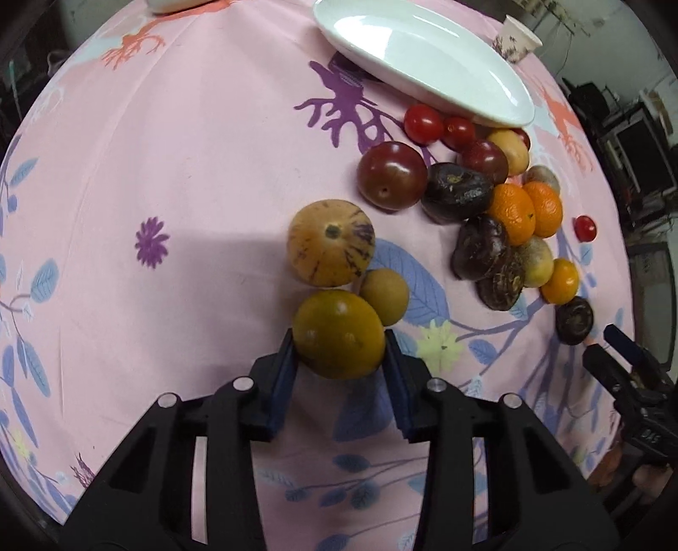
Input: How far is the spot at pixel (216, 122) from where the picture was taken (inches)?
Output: roughly 5.5 in
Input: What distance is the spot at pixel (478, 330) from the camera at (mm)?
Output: roughly 152 mm
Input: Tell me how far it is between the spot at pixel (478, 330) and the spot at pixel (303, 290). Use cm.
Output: roughly 11.6 cm
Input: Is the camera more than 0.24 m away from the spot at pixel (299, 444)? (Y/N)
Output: N
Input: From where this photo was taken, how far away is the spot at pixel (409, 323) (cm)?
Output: roughly 14.3 cm
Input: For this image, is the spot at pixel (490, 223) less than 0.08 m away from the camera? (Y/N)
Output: N
